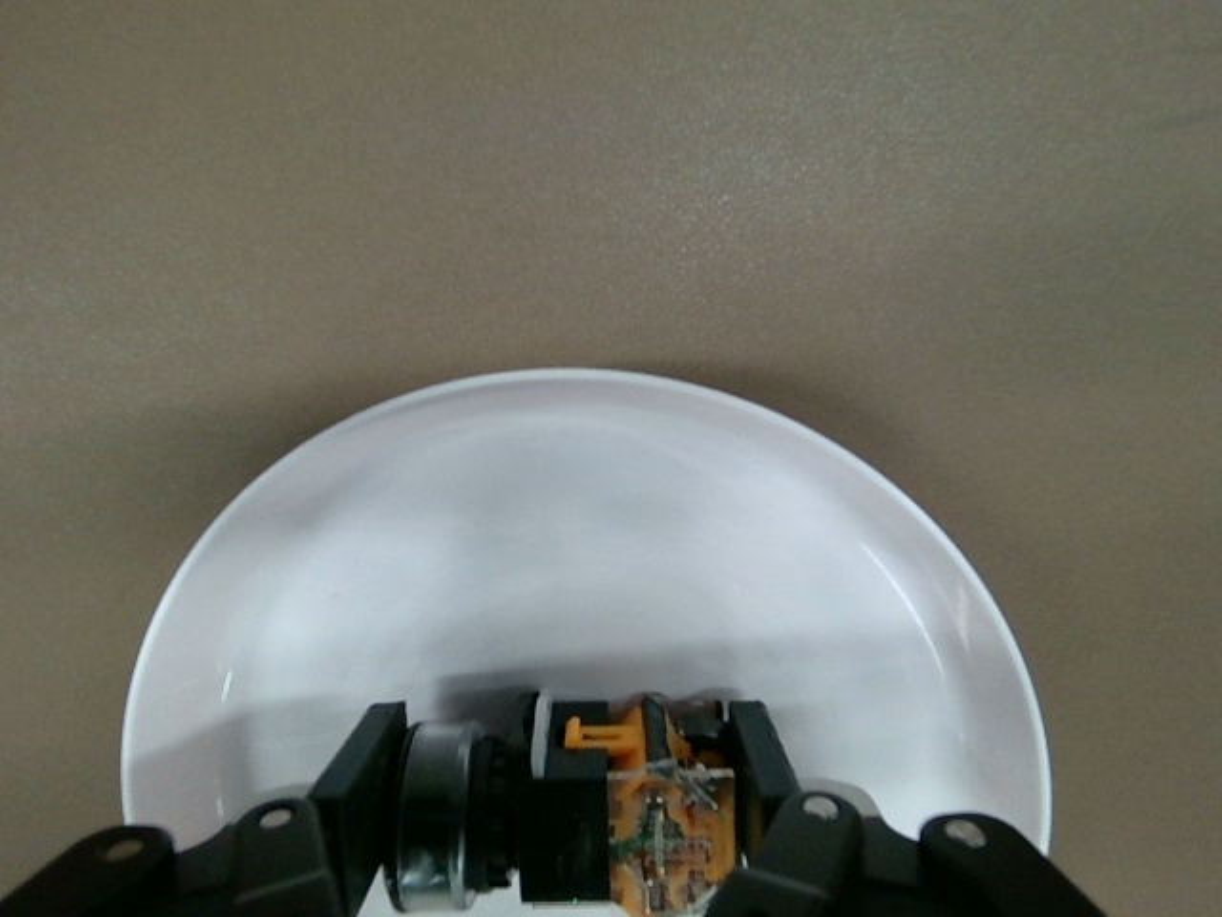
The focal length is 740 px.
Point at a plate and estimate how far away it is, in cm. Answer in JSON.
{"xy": [575, 533], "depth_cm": 15.1}
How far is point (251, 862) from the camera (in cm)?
10.0
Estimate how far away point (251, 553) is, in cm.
14.8
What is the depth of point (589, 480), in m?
0.147
